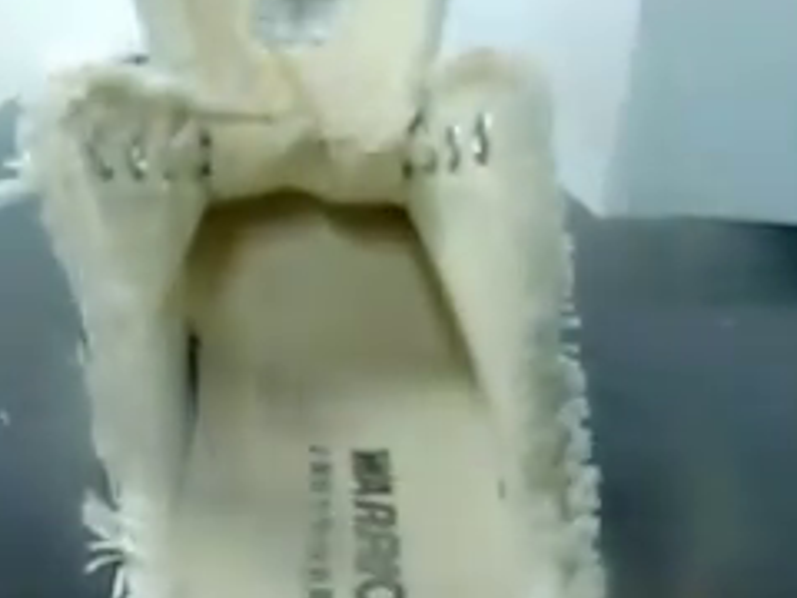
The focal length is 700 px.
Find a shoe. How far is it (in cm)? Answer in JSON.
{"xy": [307, 234], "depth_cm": 17.0}
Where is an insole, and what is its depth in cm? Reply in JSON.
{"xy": [343, 519], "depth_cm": 13.1}
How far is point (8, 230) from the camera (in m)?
0.297
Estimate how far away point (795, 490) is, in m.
0.177
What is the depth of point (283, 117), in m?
0.152
